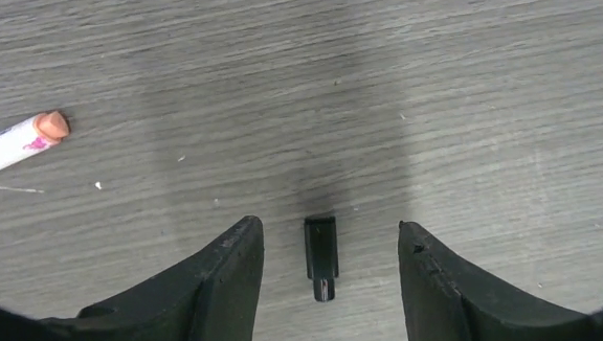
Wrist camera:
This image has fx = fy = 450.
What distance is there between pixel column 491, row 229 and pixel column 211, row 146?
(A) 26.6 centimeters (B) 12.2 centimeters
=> B
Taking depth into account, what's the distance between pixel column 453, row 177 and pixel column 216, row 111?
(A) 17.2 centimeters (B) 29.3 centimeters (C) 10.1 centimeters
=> C
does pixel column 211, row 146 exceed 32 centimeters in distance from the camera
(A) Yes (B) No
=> B
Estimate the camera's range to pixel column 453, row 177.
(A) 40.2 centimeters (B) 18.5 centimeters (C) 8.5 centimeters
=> B
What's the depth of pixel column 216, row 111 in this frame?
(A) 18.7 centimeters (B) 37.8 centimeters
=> A
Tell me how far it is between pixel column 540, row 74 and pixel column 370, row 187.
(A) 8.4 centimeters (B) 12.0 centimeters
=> A
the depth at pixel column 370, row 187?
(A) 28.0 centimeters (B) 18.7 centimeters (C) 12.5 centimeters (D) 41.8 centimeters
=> B
